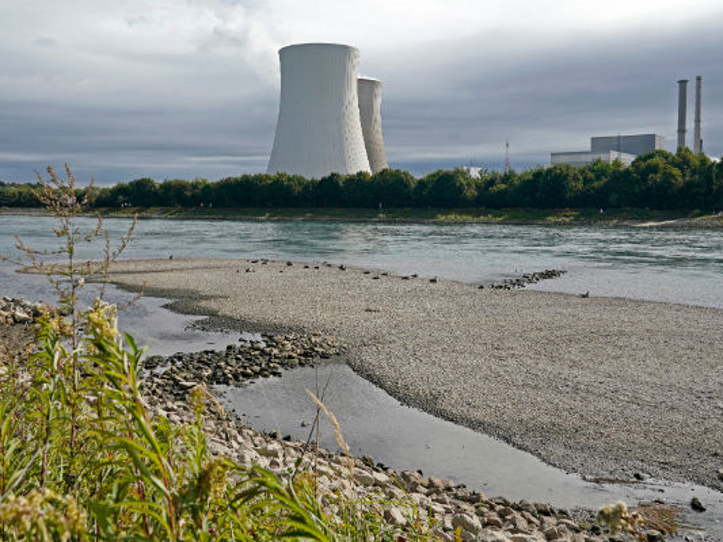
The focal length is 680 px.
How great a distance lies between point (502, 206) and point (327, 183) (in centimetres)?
1767

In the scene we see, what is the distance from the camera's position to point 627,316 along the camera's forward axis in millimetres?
12656

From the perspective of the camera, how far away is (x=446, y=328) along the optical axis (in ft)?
37.4

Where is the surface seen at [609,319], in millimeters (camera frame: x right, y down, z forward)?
(4527, 878, 12327)

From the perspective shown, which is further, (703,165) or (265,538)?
(703,165)

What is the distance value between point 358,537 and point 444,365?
661 centimetres

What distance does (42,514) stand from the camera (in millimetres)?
1090

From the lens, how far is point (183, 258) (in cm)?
2616

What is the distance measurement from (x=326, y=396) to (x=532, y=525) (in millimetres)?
3747

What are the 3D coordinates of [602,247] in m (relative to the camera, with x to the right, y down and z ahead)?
(11.74, -1.16, 32.88)

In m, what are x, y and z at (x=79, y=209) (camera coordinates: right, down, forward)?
(-0.84, -0.18, 2.06)

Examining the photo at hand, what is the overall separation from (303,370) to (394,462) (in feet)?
10.7

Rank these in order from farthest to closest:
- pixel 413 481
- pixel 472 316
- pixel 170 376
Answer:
pixel 472 316 > pixel 170 376 > pixel 413 481

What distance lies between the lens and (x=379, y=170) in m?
75.8

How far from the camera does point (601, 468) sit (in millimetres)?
5675

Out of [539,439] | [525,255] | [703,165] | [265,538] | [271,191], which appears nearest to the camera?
[265,538]

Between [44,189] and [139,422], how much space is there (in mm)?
1176

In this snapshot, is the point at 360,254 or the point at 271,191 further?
the point at 271,191

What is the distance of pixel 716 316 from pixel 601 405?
23.0 ft

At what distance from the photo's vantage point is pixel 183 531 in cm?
158

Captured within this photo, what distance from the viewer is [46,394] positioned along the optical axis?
2069mm

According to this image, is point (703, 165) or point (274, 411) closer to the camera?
point (274, 411)

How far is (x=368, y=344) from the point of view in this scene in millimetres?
10221
